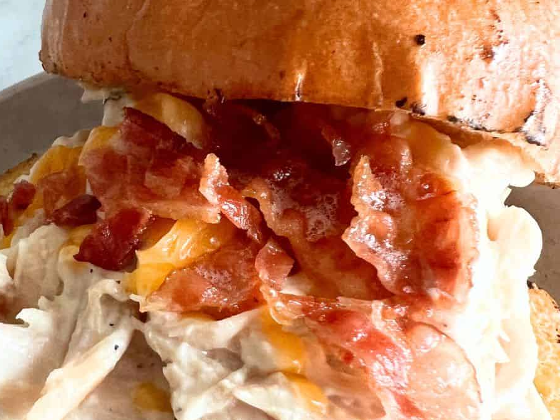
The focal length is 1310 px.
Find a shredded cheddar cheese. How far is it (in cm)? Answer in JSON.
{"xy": [177, 252], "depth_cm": 22.1}
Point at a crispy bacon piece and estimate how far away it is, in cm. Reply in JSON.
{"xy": [394, 373], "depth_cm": 21.1}
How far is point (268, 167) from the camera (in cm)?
22.0
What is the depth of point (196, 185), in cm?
22.0
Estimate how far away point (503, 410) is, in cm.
23.3
